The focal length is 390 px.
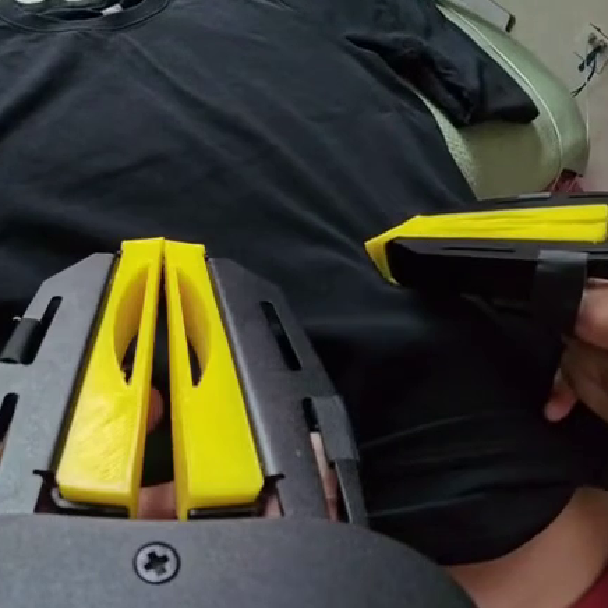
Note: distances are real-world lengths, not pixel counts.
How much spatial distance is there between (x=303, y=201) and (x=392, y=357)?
0.424ft

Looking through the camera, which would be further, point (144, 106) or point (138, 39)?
point (138, 39)

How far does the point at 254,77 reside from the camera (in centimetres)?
34.4

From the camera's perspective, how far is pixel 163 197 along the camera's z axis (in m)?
0.242

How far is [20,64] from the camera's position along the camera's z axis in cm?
24.9

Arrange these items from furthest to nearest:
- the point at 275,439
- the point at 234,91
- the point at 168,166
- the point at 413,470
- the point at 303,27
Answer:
the point at 303,27, the point at 234,91, the point at 168,166, the point at 413,470, the point at 275,439

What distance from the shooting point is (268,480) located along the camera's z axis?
0.232ft

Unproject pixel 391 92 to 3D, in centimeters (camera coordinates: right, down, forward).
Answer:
(11.3, -23.0, 41.2)

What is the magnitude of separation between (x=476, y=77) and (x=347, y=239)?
0.361 meters

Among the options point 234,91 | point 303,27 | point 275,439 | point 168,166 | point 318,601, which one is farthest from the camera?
point 303,27

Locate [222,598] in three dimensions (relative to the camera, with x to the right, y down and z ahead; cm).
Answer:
(-0.8, 4.2, 4.7)

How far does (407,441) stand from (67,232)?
0.233 meters

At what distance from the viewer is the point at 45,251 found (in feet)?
0.642

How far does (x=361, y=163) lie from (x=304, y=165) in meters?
0.057

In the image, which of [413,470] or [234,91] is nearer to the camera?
[413,470]

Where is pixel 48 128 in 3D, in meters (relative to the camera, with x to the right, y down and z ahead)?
(-0.188, -0.136, 0.233)

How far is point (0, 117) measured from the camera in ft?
0.714

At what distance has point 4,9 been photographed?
0.875 feet

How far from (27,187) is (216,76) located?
0.708 ft

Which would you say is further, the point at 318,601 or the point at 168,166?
the point at 168,166

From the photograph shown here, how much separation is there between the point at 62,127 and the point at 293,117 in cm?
19.9

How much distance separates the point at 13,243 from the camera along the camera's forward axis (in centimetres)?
18.8

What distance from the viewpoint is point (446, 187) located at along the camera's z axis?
1.169ft
